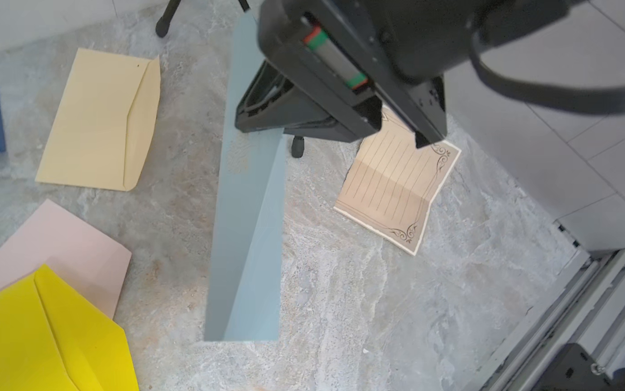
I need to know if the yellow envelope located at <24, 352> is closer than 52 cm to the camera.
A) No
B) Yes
B
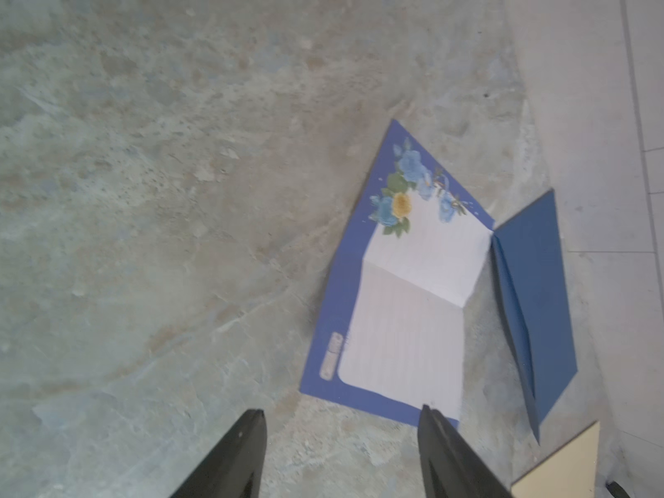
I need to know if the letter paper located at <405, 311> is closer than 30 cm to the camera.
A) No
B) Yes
B
